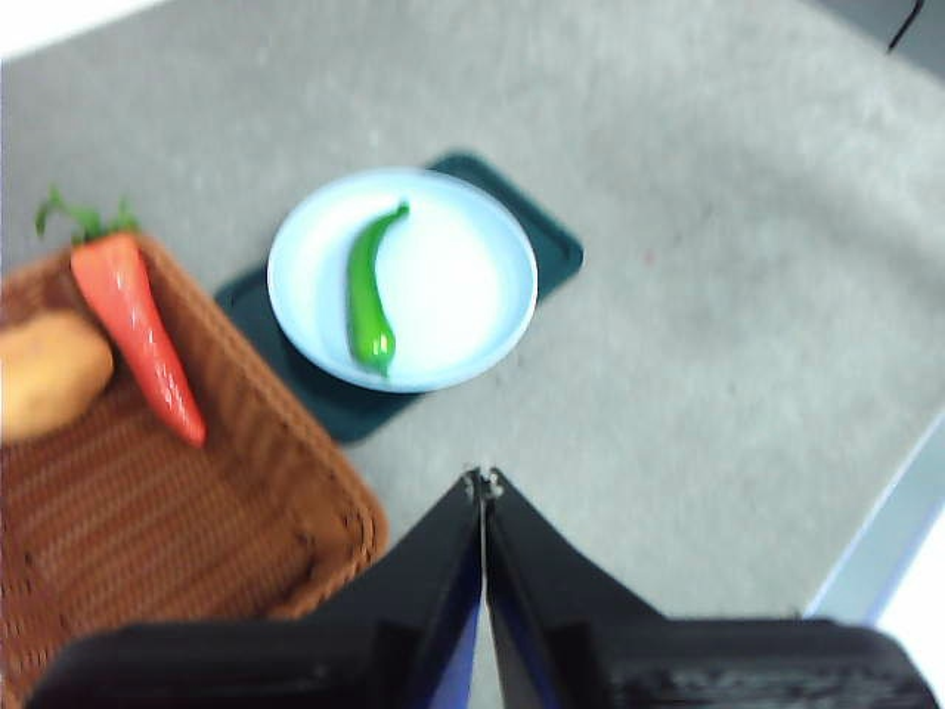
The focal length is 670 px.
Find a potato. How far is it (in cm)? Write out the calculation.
Location: (56, 362)
Endpoints: (56, 310), (56, 429)
Size in the image = 429 − 310 = 119 px
Real size ≈ 7.2 cm
Depth = focal length × real size / size in the image = 670 × 7.2 / 119 = 40.5 cm
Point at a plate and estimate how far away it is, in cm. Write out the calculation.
Location: (458, 273)
Endpoints: (267, 280), (536, 280)
Size in the image = 536 − 267 = 269 px
Real size ≈ 20.1 cm
Depth = focal length × real size / size in the image = 670 × 20.1 / 269 = 50.1 cm
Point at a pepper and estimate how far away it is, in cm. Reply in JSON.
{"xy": [372, 340], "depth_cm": 46.7}
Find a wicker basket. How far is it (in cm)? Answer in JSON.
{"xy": [133, 525], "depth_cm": 40.2}
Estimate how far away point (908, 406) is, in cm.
52.5
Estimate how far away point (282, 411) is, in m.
0.395
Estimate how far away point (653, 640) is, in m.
0.055
